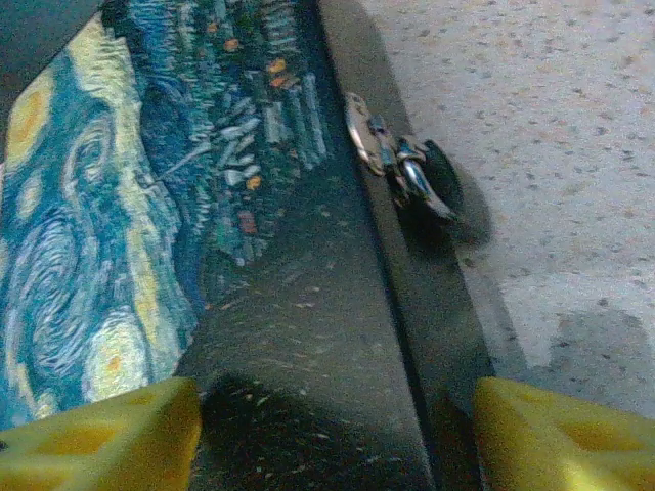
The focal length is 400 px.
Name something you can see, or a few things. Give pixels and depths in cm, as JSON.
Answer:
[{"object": "box", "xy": [123, 205], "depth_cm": 13.2}]

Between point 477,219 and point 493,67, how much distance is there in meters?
0.063

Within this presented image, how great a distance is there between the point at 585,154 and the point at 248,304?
0.400 ft

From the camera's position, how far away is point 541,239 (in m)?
0.137

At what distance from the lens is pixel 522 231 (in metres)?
0.141

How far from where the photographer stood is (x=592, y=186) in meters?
0.132

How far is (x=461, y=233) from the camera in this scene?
0.495 ft

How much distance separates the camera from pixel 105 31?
0.163 metres

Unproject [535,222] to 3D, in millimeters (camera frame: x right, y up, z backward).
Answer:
(72, 9, -139)

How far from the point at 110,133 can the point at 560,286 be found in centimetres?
16.6

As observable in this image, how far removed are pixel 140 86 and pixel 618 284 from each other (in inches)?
6.77

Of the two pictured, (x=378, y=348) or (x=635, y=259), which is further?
(x=635, y=259)

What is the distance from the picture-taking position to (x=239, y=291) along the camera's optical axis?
3.91 inches

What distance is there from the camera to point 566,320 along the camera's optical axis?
128 mm

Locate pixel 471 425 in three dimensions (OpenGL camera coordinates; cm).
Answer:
(3.3, -4.0, -9.1)

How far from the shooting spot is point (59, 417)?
72 millimetres

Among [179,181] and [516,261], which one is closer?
[179,181]

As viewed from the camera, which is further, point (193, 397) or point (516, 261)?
point (516, 261)
